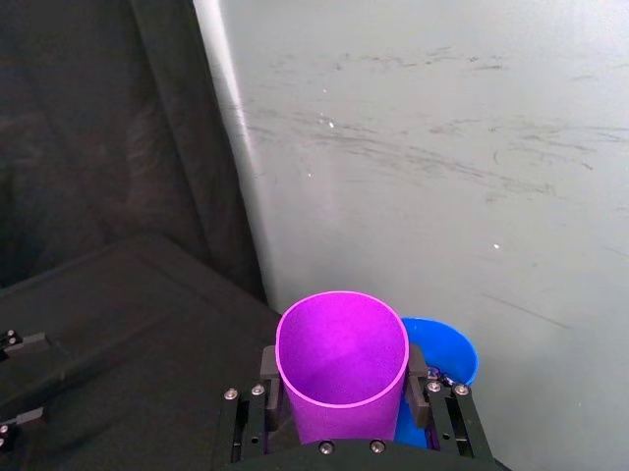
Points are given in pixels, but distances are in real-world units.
Please compute the straight-line distance between the spot at pixel (460, 343) and the spot at pixel (454, 200). Answer in a sentence.
The spot at pixel (454, 200) lies at a distance from the spot at pixel (460, 343) of about 14.4 in.
Give the depth of the spot at pixel (148, 156) relative to the camera. Answer in a sentence.
The depth of the spot at pixel (148, 156) is 30.9 in.
Depth of the spot at pixel (279, 95) from the viewer? Answer in a sentence.
The spot at pixel (279, 95) is at a depth of 30.6 in.
